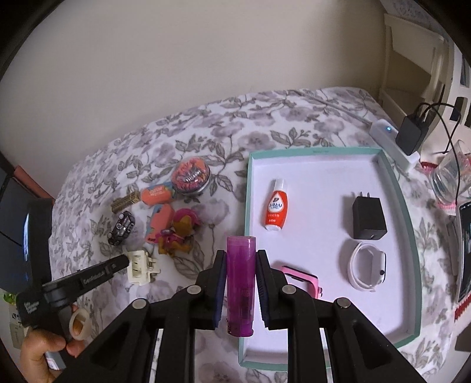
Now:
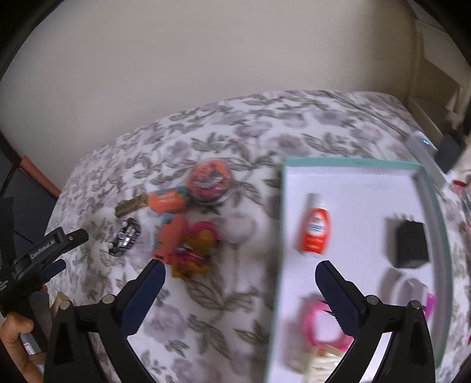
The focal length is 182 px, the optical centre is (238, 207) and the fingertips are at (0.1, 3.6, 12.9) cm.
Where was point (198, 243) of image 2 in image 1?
[181, 226]
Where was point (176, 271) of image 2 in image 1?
[162, 250]
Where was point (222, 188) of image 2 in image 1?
[200, 180]
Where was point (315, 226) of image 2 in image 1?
[275, 205]
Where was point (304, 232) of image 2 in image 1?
[267, 210]
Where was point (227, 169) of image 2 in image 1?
[205, 165]
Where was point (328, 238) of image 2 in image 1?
[285, 214]
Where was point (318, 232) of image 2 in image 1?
[277, 209]
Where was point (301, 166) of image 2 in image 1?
[264, 157]
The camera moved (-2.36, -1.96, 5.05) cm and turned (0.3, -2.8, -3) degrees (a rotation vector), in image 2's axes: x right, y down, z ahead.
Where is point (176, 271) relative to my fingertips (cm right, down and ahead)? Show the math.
Match in image 1: (162, 250)
Lens distortion: too large to triangulate
Depth by eye: about 19.8 cm
Right of the camera: about -7.4 cm
Down from the camera: about 7.6 cm
From the fingertips = (right, down, depth) - fingertips = (-7.4, 7.6, 19.8) - (0.1, 3.6, 12.9) = (-7.5, 4.0, 6.9) cm
Between the fingers? no
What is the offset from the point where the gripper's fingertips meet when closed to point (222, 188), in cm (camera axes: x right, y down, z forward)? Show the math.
Match in image 1: (200, 180)
Lens distortion: too large to triangulate
Depth by eye: about 24.1 cm
Right of the camera = (x - centre x) * depth / focal length = (222 - 238) * 24.1 / 182 = -2.1 cm
Down from the camera = (y - centre y) * depth / focal length = (188 - 207) * 24.1 / 182 = -2.5 cm
From the fingertips = (right, down, depth) - fingertips = (-2.1, -2.5, 24.1) - (0.1, 3.6, 12.9) = (-2.2, -6.1, 11.2) cm
Between the fingers? no
